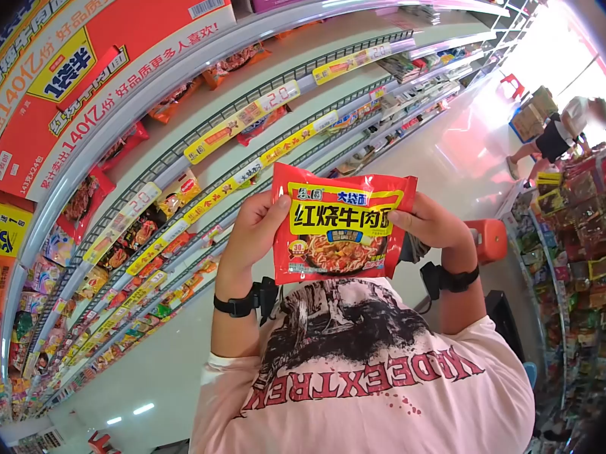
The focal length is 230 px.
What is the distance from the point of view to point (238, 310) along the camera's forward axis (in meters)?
0.339

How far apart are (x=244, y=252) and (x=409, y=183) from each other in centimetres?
24.4

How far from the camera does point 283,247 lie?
1.028 ft

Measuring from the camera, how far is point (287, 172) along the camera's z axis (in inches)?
11.01

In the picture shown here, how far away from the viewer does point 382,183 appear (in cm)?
28.7

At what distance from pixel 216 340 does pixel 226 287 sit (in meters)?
0.114

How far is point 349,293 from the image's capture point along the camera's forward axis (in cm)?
41.2

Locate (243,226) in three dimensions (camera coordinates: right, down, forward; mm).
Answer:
(-78, -1, 301)

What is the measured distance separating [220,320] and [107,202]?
395mm

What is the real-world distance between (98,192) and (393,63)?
1.165 m

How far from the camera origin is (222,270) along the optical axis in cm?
32.4

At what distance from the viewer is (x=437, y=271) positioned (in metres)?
0.349

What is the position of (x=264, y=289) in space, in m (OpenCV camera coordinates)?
(-0.061, 0.099, 0.358)

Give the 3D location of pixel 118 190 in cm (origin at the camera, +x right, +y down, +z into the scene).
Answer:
(-43.3, -9.2, 41.7)

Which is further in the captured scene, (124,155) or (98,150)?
(124,155)

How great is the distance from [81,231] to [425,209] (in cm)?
72.6

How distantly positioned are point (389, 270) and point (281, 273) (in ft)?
0.558

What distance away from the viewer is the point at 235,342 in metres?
0.345

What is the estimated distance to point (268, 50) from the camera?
47.1 centimetres

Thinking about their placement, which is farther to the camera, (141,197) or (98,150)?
(141,197)
